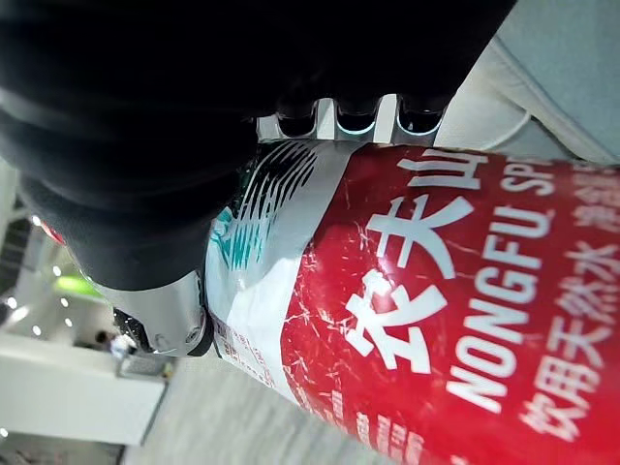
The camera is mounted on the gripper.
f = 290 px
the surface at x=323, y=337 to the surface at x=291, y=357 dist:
14 millimeters.
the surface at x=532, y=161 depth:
66 millimeters.
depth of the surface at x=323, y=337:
73 millimeters.
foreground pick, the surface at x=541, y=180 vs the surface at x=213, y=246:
The surface at x=541, y=180.
